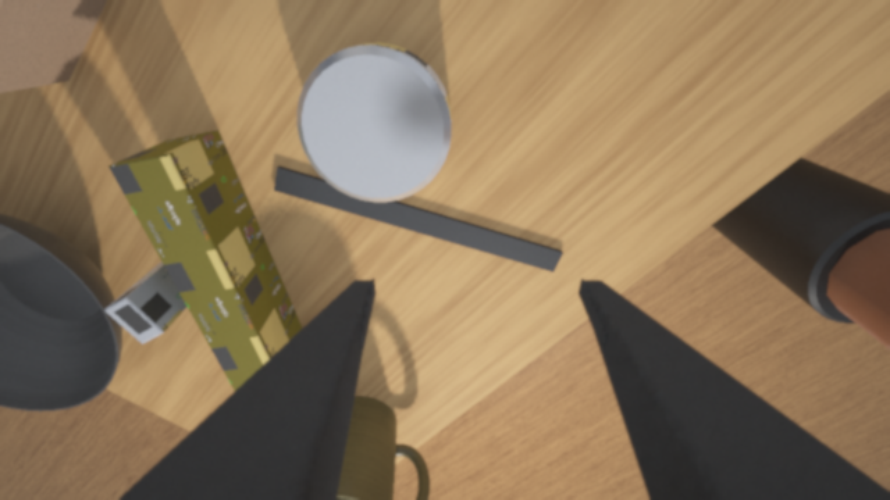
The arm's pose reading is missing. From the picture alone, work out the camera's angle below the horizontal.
approximately 62°
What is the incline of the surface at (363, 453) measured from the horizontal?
approximately 87°
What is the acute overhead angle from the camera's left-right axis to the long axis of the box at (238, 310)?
approximately 79°
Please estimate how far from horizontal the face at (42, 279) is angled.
approximately 0°
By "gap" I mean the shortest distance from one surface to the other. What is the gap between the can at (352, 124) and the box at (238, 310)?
approximately 6 cm
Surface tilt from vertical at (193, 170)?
approximately 0°
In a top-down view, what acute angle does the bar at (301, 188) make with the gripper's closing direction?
approximately 18°
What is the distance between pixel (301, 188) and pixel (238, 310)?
approximately 9 cm
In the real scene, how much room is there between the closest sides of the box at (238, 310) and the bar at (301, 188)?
approximately 2 cm
